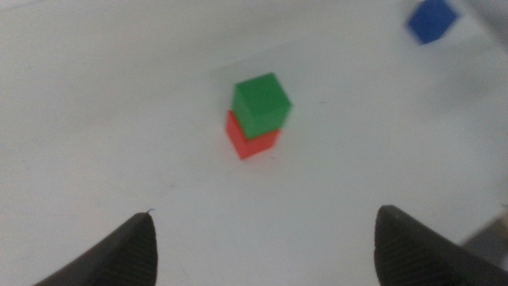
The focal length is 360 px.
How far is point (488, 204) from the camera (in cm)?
47.7
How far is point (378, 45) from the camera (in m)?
0.576
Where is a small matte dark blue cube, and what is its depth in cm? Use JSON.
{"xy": [434, 16], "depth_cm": 57.6}
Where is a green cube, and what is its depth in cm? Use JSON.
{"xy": [262, 103], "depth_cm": 38.7}
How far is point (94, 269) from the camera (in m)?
0.082
